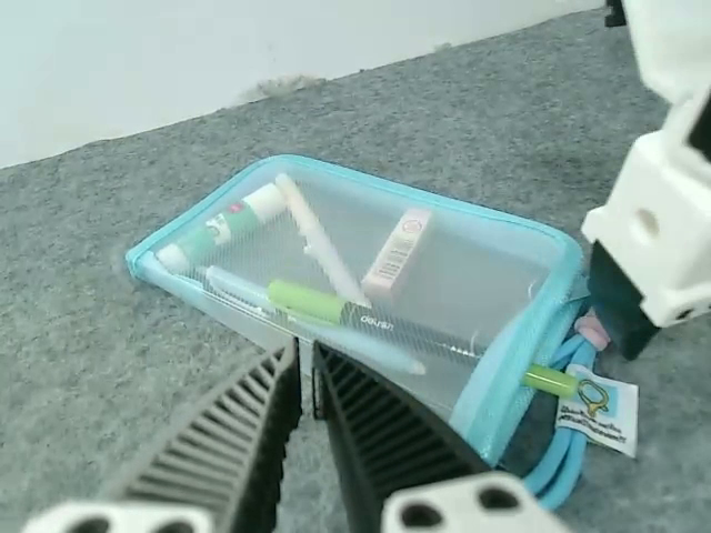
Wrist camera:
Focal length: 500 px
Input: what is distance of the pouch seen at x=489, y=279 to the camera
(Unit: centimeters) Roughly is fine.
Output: ~26 cm
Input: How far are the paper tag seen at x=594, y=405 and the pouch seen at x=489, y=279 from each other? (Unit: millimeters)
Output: ~81 mm
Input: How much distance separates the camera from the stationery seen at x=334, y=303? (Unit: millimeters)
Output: ~264 mm
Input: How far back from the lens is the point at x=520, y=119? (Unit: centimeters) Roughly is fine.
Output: ~36 cm
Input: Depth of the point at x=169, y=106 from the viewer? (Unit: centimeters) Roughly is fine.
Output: ~43 cm
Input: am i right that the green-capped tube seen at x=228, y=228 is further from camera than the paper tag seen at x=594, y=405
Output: Yep
